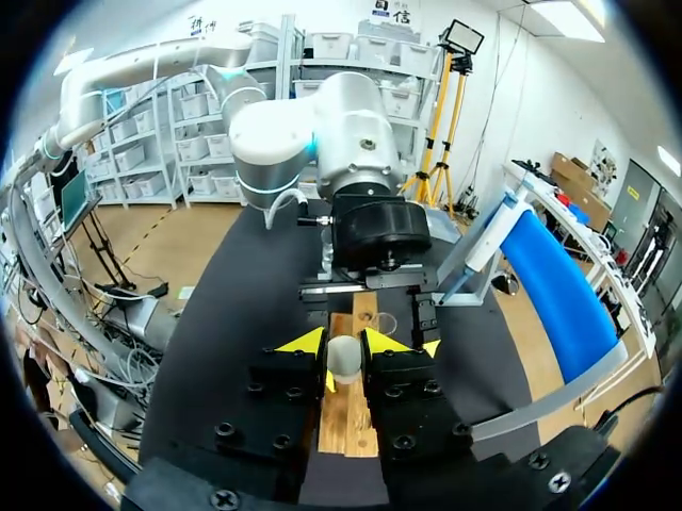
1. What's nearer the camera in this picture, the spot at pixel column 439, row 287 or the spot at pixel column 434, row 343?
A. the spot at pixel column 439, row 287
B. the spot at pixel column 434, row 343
B. the spot at pixel column 434, row 343
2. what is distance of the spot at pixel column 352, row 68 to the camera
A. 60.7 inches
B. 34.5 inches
A. 60.7 inches
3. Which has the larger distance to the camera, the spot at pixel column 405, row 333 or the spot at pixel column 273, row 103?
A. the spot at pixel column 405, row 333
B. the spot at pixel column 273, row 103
A. the spot at pixel column 405, row 333
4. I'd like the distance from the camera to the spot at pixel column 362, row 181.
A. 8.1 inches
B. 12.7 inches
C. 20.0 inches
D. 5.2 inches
A. 8.1 inches
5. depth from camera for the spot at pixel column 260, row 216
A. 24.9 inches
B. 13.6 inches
A. 24.9 inches
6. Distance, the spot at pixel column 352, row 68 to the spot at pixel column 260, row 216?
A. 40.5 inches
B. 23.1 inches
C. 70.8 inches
C. 70.8 inches
